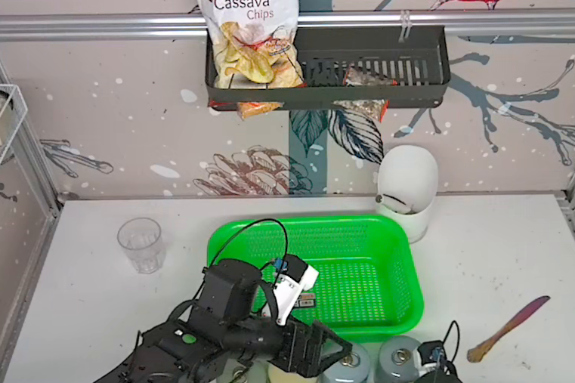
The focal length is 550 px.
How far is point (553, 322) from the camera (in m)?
1.025
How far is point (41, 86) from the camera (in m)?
1.069
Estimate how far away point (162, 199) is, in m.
1.254
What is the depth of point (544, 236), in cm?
117.4
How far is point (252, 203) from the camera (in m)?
1.251
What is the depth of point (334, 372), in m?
0.871
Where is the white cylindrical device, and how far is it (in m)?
(409, 175), 1.091 m
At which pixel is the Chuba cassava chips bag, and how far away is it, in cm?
(255, 41), 87.3 cm
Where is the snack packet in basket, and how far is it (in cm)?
(353, 77), 92.5 cm
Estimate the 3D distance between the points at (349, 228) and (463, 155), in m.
0.350
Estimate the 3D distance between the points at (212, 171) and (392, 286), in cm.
47.5
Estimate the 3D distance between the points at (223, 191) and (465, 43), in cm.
59.3
